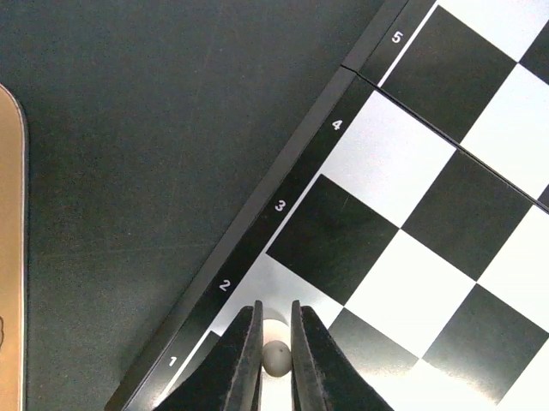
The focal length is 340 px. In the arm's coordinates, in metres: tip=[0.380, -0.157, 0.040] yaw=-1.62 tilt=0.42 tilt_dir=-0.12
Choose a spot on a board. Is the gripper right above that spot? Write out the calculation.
Board: pixel (397, 217)
Where the gripper would land: (277, 323)
Offset right in the image ≈ 0.040 m
Offset up in the image ≈ 0.030 m
Image right, in the arm's axes = (cos(yaw), sin(yaw)) = (cos(-1.62), sin(-1.62)) = (-0.049, -0.999)
Image up, in the arm's axes = (-sin(yaw), cos(yaw)) = (0.999, -0.049)
Move = offset right × image right + offset up × image up = 0.040 × (-0.049, -0.999) + 0.030 × (0.999, -0.049) = (0.028, -0.041) m
Goal = tip + move = (0.380, -0.157) + (0.028, -0.041) = (0.408, -0.198) m
Length of the move = √(0.028² + (-0.041)²) = 0.050 m
Lined up (within 0.02 m)? 0.050 ≥ 0.02, so no
